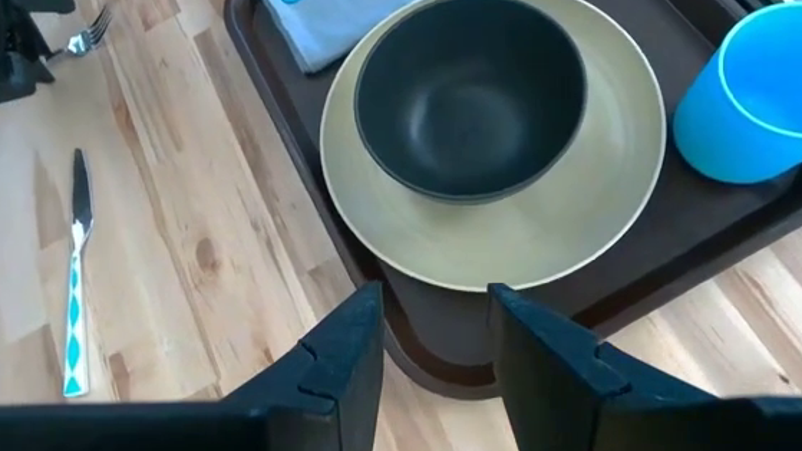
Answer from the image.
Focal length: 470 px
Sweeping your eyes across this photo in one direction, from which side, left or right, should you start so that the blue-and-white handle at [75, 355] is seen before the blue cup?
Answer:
Left
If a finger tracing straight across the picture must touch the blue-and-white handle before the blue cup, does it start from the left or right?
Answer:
Left
